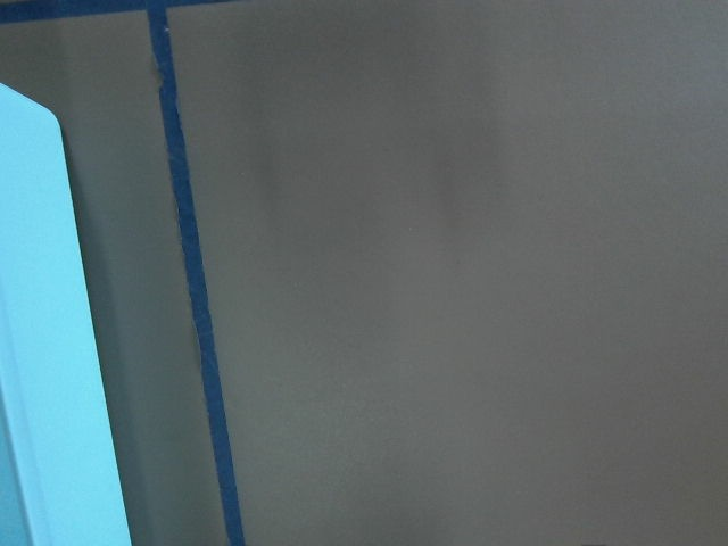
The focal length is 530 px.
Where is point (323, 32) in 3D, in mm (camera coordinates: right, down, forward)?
(-23, -132, 291)

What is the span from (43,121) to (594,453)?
1.200 feet

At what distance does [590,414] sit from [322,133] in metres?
0.238

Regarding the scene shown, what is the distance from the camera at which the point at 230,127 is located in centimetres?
29.3

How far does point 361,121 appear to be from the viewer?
0.298m

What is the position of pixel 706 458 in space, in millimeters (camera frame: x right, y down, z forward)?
(221, 122, 339)

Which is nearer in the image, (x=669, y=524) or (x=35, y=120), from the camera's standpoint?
(x=35, y=120)

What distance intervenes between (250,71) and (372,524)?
0.280 metres

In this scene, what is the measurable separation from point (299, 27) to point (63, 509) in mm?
264

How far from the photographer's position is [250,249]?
302mm

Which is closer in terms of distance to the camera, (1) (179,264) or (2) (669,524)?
(1) (179,264)

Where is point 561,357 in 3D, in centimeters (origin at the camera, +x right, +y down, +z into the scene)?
(12.0, 5.3, 32.4)

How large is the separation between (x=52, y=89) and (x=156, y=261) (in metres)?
0.107

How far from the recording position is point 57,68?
28.3cm

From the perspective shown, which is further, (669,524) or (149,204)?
(669,524)

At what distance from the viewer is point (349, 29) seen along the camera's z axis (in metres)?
0.292

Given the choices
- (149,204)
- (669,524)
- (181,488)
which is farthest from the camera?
(669,524)

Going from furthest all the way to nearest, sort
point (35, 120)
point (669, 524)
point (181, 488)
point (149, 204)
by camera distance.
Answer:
point (669, 524) > point (181, 488) > point (149, 204) > point (35, 120)

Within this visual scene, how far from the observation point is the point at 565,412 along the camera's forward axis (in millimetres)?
328

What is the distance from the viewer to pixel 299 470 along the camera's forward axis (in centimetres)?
32.0

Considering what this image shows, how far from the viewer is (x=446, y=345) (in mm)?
317

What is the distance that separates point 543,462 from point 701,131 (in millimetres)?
223

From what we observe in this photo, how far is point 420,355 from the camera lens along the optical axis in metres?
0.317
